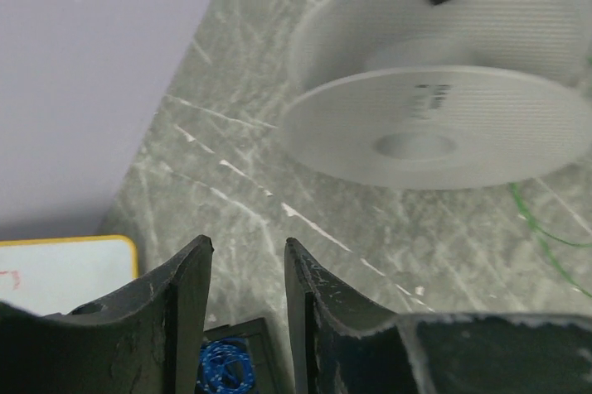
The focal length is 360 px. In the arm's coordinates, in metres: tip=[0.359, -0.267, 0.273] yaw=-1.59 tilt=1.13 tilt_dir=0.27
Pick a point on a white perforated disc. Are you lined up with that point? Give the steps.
White perforated disc: at (424, 127)
Where the gripper would land if lowered straight down: (383, 255)
Error right in the picture ≈ 0.061 m
Error up in the picture ≈ 0.074 m
Picture right, in the arm's axes = (cos(yaw), sin(yaw)) = (cos(-1.59), sin(-1.59)) = (-0.019, -1.000)
Picture up, in the arm's axes = (-sin(yaw), cos(yaw)) = (1.000, -0.019)
Move = error right · picture right + error up · picture up = 0.061 · (-0.019, -1.000) + 0.074 · (1.000, -0.019) = (0.073, -0.062) m
New position = tip + move = (0.359, -0.267) + (0.073, -0.062) = (0.432, -0.329) m
Distance to move = √(0.073² + (-0.062)²) = 0.096 m
Lined up (within 0.02 m)? 0.096 ≥ 0.02, so no
